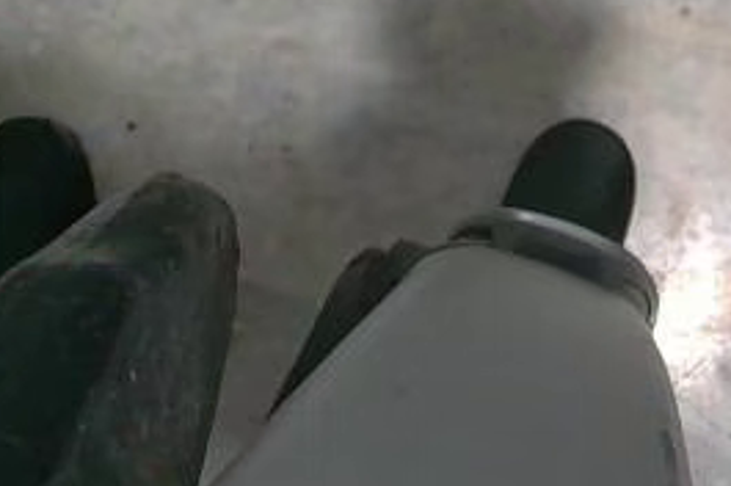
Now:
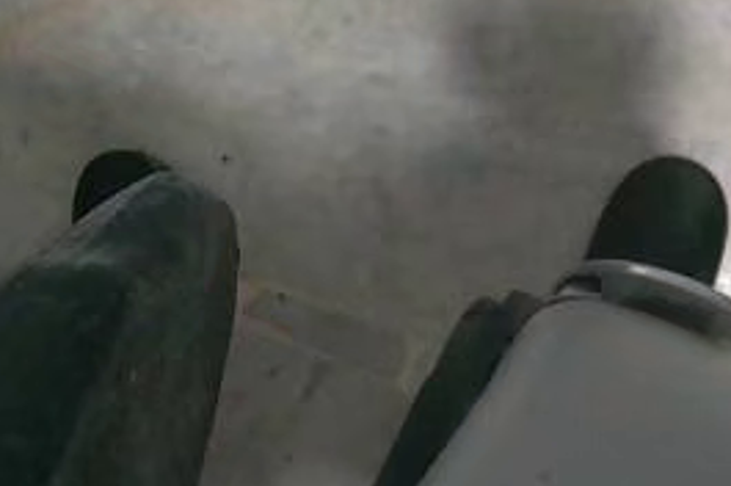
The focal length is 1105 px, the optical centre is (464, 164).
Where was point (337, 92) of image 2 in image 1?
[246, 58]
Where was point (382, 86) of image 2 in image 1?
[290, 52]
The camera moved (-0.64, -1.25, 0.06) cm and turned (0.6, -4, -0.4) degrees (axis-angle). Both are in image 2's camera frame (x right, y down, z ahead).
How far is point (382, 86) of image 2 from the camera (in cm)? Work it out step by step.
Same point in image 1: (290, 52)
Lens distortion: small
With the camera's turn undone = (290, 52) rotated by (-0.6, 4, 0.4) degrees = (369, 64)
Parallax in y = 64 - 86 = -22 px
Pixels from centre = 64 - 164 = -100 px
Depth = (focal length * move down - pixels from centre * move ahead) / parallax = (1105 * (-1.25) - (-100) * 0.06) / (-22) = (-1381.25 - (-6)) / (-22) = -1375.25 / (-22) = 62.5 cm
